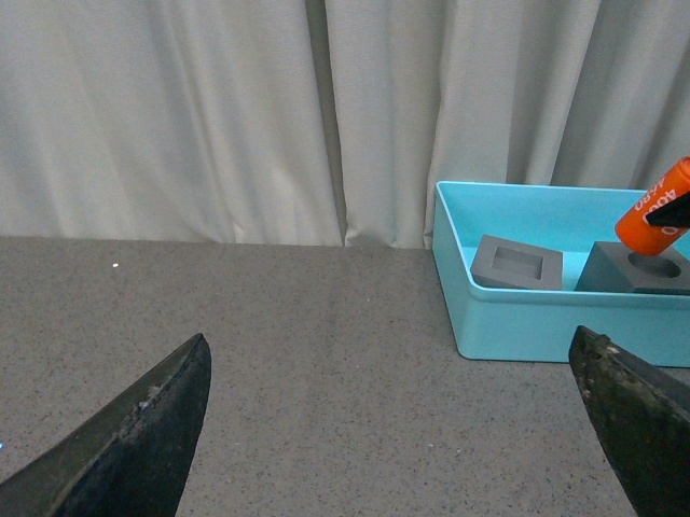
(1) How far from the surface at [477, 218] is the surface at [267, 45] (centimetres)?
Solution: approximately 35.5 centimetres
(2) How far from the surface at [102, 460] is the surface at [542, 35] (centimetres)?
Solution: approximately 59.2 centimetres
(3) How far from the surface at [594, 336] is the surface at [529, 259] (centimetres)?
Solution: approximately 41.6 centimetres
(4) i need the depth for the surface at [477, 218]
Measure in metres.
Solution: approximately 0.614 metres
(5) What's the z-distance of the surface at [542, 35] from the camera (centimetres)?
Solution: approximately 49.8 centimetres
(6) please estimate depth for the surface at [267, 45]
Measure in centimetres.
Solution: approximately 48.9 centimetres
